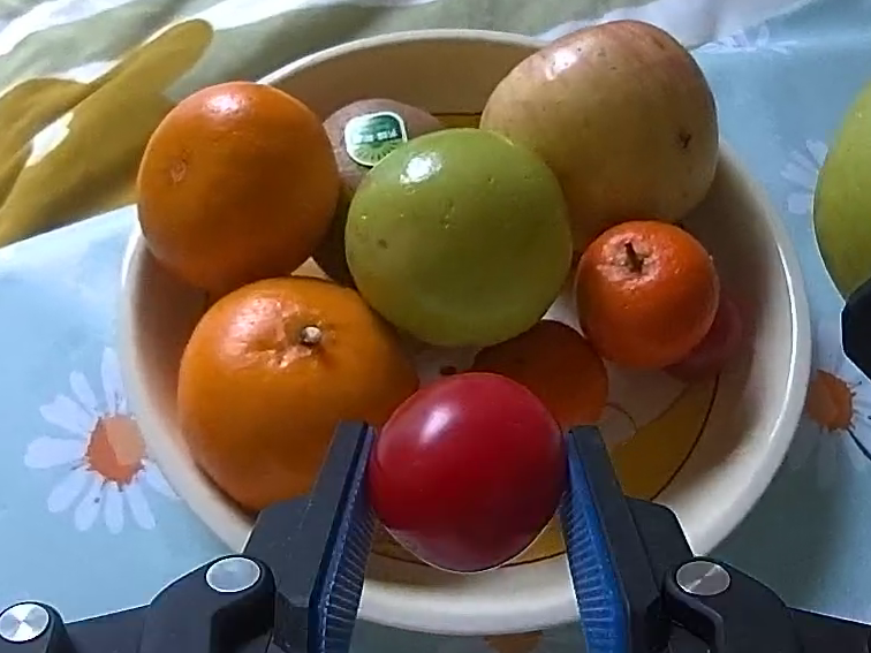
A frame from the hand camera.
After mirroring the image top-to-bottom, is the cream bowl at (x=702, y=449) on the right or left side?
Answer:
Right.
With the green apple at (x=459, y=230) in the right hand and the cherry tomato at (x=464, y=475) in the left, each pinched across its width, which hand has the larger gap between its fingers, right arm or left arm?
Answer:
Right arm.
Which half, top or bottom, does the cream bowl at (x=702, y=449) occupy after the frame is given a three-quarter turn clockwise?
Answer:
Top.
Measuring distance in pixels from the image's bottom edge, which of the green apple at (x=459, y=230) or the cherry tomato at (x=464, y=475) is closer?
Answer:
The cherry tomato.
Would a student be correct in claiming the camera is closer to the cherry tomato at (x=464, y=475) than to the green apple at (x=459, y=230)?
Answer:
Yes.
